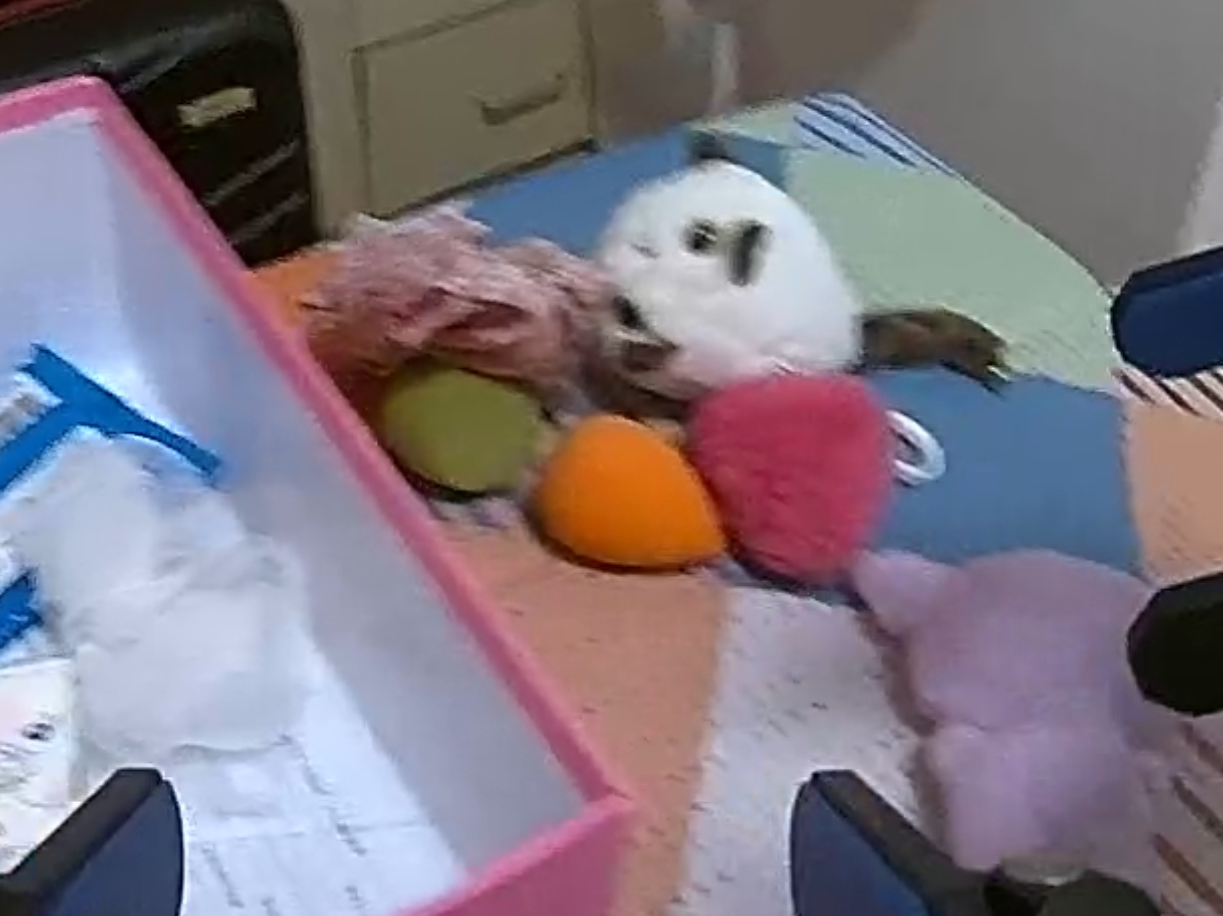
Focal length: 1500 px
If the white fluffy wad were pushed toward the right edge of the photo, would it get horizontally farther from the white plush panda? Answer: no
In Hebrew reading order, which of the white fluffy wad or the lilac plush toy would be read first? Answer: the lilac plush toy
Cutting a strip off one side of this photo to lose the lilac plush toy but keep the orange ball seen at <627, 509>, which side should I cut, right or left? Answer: right
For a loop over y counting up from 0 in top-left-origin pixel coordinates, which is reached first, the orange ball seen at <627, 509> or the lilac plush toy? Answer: the orange ball
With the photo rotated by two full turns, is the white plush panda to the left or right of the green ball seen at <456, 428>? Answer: right
